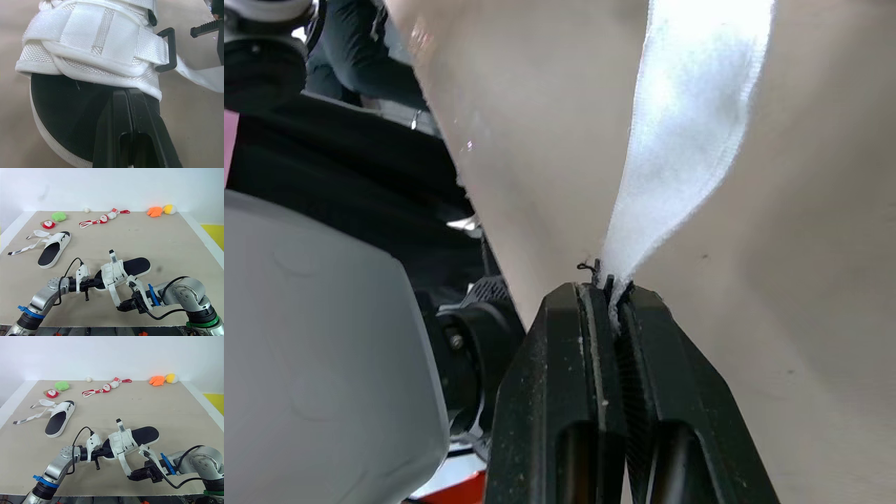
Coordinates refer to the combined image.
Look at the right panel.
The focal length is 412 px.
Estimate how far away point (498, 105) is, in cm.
20.4
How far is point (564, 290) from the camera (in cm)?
8.1
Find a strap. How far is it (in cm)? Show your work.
Location: (697, 125)
Edge pixels: (630, 140), (732, 160)
Size in pixels = sqrt((732 - 630)^2 + (160 - 140)^2) = 104 px
True size ≈ 1.9 cm
Distance from the camera = focal length * true size / size in pixels = 412 * 1.9 / 104 = 7.5 cm
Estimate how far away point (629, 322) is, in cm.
7.1
